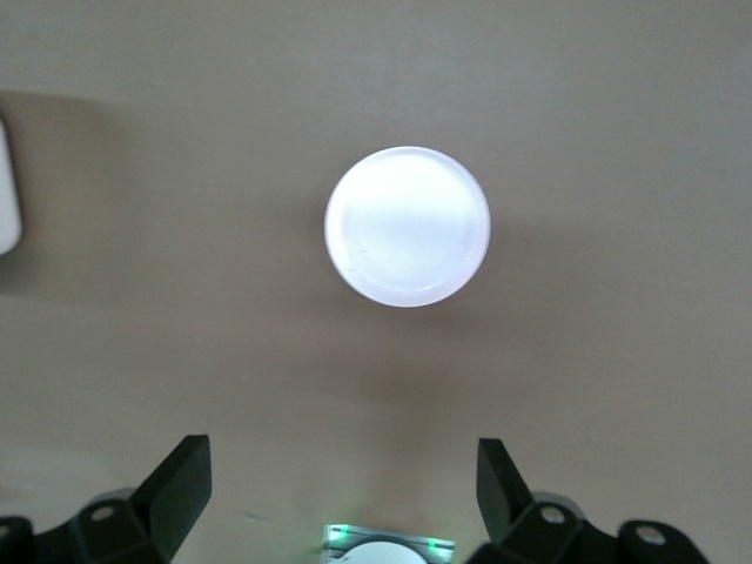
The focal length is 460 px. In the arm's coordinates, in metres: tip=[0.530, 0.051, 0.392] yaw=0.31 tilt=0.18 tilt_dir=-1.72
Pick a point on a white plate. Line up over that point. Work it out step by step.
White plate: pixel (408, 227)
Spot straight below the gripper: (393, 243)
Offset right in the image ≈ 0.017 m
Offset up in the image ≈ 0.019 m
Image right, in the arm's axes = (cos(yaw), sin(yaw)) = (cos(0.31), sin(0.31)) = (0.952, 0.305)
Image up, in the arm's axes = (-sin(yaw), cos(yaw)) = (-0.305, 0.952)
Move = offset right × image right + offset up × image up = 0.017 × (0.952, 0.305) + 0.019 × (-0.305, 0.952) = (0.010, 0.023) m
Target = tip + move = (0.530, 0.051) + (0.010, 0.023) = (0.540, 0.074) m
Length of the move = √(0.010² + 0.023²) = 0.025 m
Lined up already (within 0.02 m)? 0.025 ≥ 0.02, so no
